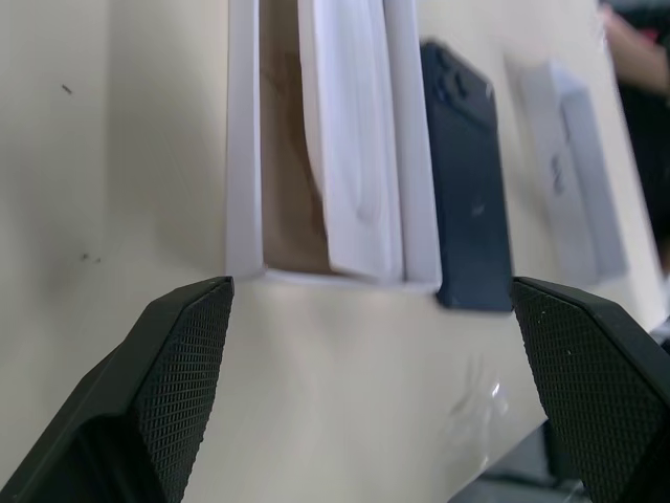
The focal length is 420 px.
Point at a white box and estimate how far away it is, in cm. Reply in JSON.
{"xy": [552, 117], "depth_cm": 34.4}
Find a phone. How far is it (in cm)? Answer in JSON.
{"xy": [471, 204], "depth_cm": 23.8}
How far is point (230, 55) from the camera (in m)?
0.147
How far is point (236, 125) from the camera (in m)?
0.140
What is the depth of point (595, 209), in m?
0.349
